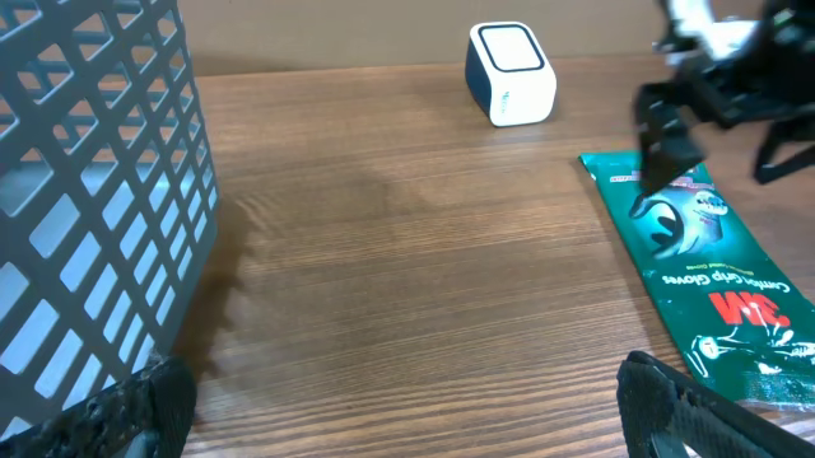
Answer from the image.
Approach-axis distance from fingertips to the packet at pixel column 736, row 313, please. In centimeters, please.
Something like 20.3 centimeters.

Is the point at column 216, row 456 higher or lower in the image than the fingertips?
The point at column 216, row 456 is lower in the image.

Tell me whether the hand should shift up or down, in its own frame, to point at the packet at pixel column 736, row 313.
It's down.

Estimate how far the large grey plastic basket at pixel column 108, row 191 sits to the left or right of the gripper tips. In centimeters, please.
14.1 centimeters to the left, roughly.

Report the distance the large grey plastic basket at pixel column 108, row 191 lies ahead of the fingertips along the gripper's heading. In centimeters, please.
Roughly 11.1 centimeters ahead of the tips.

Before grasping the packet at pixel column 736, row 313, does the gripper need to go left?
No

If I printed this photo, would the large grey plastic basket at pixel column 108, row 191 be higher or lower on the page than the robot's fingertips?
In the photo, the large grey plastic basket at pixel column 108, row 191 appears higher than the robot's fingertips.

